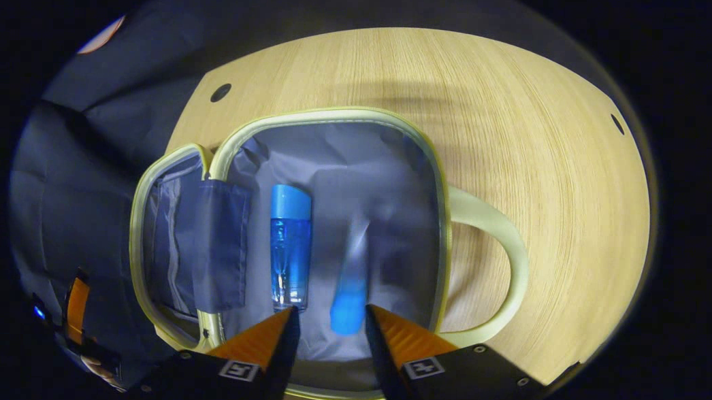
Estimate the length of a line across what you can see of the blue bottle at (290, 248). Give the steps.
Physical size ≈ 3.9 cm
Endpoints: (270, 248), (310, 248)
Size in pixels = 310 - 270 = 40 px
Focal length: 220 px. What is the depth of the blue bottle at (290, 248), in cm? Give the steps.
Depth = focal length × physical size / size in pixels = 220 × 3.9 / 40 = 21.4 cm
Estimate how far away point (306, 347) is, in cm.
20.4
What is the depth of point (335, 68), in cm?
25.9
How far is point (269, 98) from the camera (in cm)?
29.5
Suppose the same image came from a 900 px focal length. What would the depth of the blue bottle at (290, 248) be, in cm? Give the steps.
Depth = focal length × physical size / size in pixels = 900 × 3.9 / 40 = 87.8 cm
